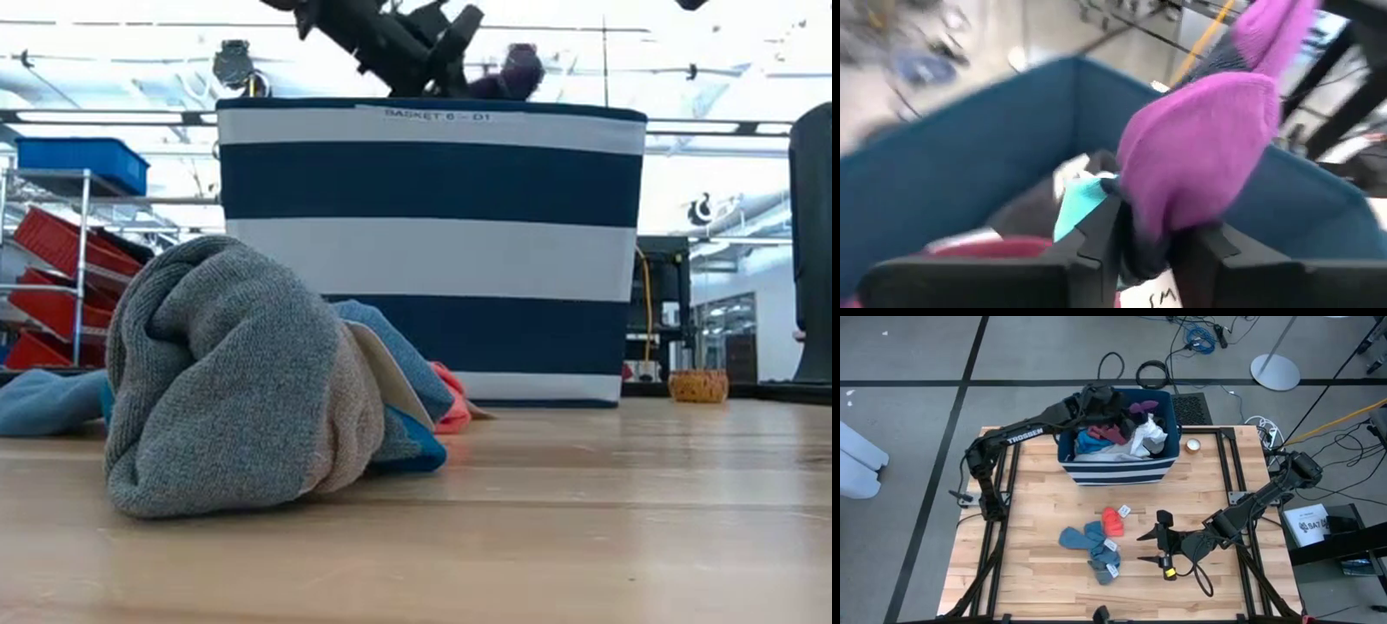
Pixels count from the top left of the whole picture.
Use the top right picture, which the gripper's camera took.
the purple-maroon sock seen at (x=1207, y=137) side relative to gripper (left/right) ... right
